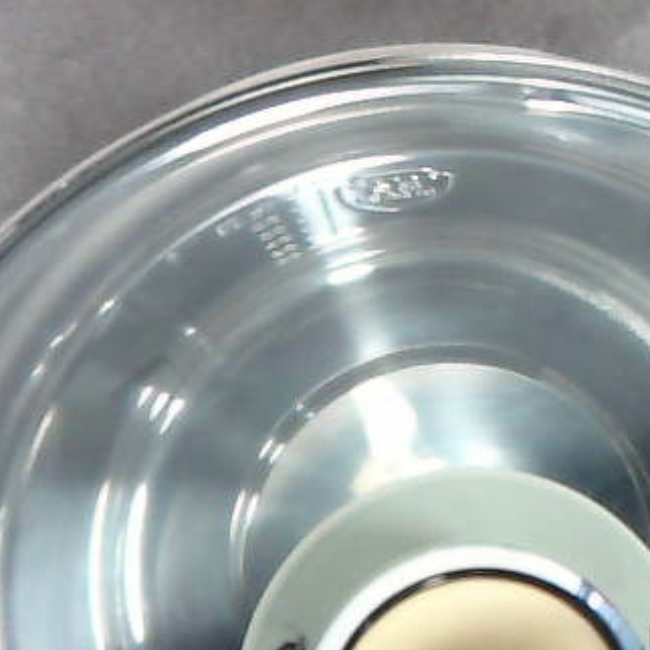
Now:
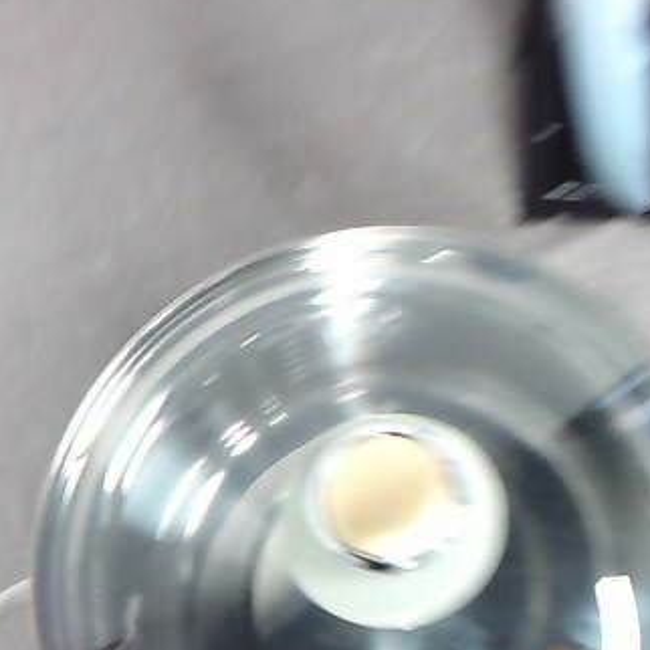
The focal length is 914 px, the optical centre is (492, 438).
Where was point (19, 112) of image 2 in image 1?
out of view
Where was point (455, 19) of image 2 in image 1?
out of view
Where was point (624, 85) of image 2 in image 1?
out of view
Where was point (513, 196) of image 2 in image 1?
out of view
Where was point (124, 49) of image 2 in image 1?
out of view
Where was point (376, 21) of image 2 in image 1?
out of view
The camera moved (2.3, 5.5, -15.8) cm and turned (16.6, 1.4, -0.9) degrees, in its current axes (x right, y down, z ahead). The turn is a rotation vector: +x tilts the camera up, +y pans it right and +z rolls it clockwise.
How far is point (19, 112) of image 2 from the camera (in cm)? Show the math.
Same point in image 1: out of view, so can't triangulate
Depth ~ 53.4 cm
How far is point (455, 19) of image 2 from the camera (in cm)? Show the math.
Same point in image 1: out of view, so can't triangulate
Depth ~ 57.6 cm
